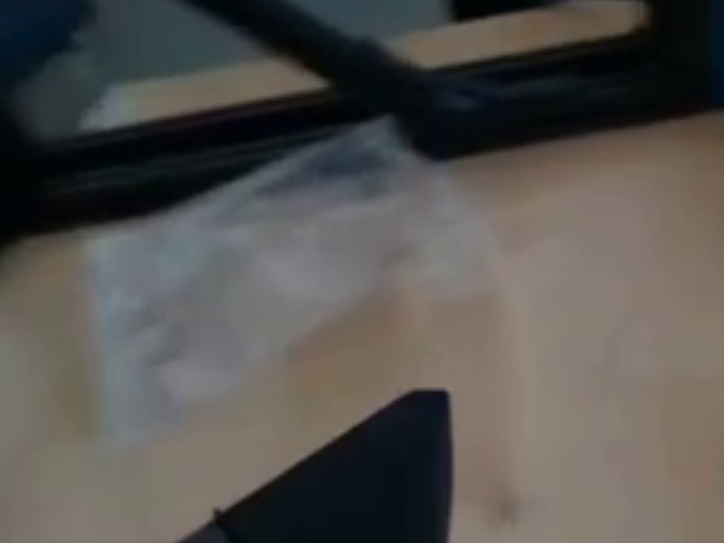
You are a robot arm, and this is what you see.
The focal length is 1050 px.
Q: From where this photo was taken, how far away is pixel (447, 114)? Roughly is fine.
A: 52 cm
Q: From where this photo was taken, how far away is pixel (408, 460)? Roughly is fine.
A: 9 cm
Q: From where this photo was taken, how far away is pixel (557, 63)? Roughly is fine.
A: 54 cm
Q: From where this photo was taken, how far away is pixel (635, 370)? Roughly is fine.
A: 36 cm
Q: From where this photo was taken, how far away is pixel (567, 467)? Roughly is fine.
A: 33 cm
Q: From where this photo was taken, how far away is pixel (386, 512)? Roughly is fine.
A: 8 cm
